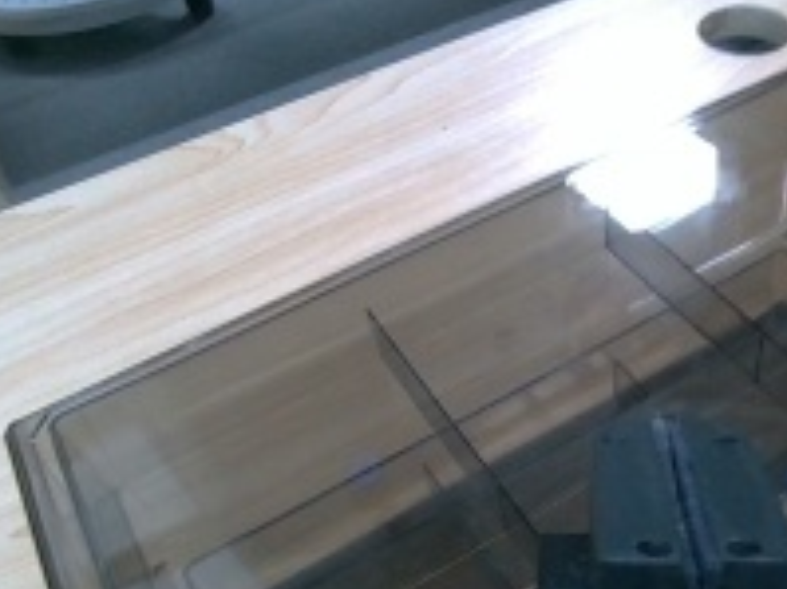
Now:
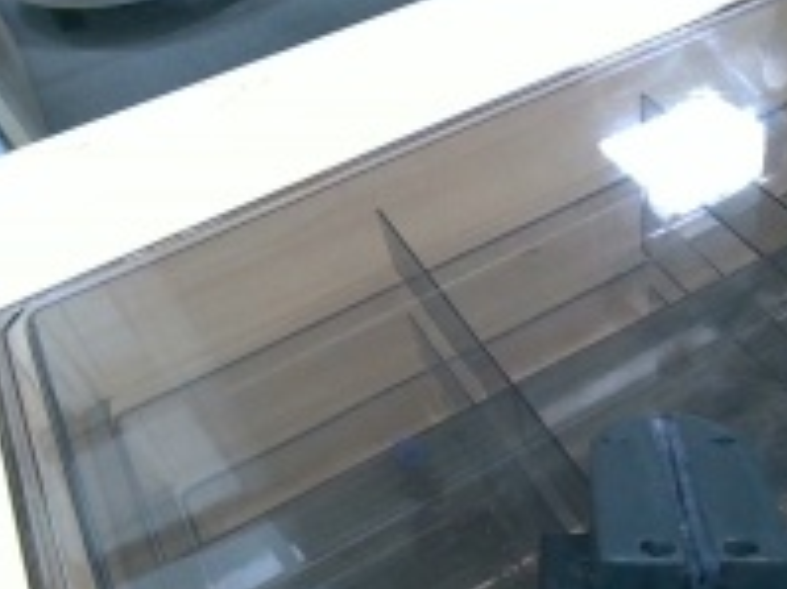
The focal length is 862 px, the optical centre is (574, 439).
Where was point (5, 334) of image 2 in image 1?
[33, 440]
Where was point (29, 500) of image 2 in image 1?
out of view
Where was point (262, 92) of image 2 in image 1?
[239, 157]
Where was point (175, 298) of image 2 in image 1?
[185, 398]
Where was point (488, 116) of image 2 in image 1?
[468, 224]
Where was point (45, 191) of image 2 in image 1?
[27, 256]
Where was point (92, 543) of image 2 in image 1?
out of view
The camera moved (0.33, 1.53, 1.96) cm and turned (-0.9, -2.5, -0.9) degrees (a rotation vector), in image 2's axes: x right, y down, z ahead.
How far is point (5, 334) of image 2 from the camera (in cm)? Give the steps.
Match in image 1: (33, 440)
Lens distortion: small
Without the rotation = (33, 440) rotated by (0.9, 2.5, 0.9) degrees = (84, 419)
Shift in y = 419 - 334 = 85 px
Pixels from centre = 419 - 439 = -20 px
Depth = (focal length * move down - pixels from centre * move ahead) / shift = (862 * 1.53 - (-20) * 1.96) / 85 = (1318.86 - (-39.2)) / 85 = 1358.06 / 85 = 16.0 cm
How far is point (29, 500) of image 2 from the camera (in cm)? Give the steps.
Match in image 1: out of view, so can't triangulate
Depth: about 13.5 cm
